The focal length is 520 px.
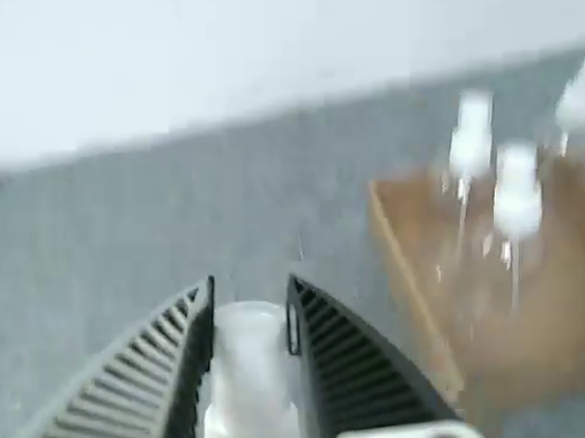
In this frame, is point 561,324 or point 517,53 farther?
point 517,53

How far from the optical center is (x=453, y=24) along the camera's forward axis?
502 millimetres

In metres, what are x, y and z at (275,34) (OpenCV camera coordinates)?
(-0.015, -0.169, 0.473)

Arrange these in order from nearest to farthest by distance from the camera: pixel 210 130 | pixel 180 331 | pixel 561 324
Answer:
pixel 180 331
pixel 561 324
pixel 210 130

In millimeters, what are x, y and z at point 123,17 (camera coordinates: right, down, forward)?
(-143, -170, 435)

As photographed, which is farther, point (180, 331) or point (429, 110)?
point (429, 110)

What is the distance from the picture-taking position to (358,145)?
0.447m

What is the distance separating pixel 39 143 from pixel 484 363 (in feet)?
1.420

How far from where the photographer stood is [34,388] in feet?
1.115

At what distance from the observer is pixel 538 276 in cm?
36.9

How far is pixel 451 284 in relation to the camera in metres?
0.369

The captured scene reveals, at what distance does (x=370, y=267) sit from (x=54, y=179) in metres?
0.288

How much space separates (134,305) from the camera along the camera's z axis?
0.368 meters

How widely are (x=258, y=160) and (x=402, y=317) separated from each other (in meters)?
0.180

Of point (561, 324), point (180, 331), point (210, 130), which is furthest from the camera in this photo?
point (210, 130)

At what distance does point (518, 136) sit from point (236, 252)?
260 mm

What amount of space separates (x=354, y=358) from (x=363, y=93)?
1.405 feet

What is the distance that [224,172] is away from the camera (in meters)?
0.435

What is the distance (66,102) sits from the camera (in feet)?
1.555

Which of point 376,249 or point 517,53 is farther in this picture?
point 517,53

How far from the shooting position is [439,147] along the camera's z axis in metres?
0.446

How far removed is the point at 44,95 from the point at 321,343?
0.456 metres

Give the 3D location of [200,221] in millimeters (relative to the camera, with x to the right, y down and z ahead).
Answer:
(-72, 2, 406)
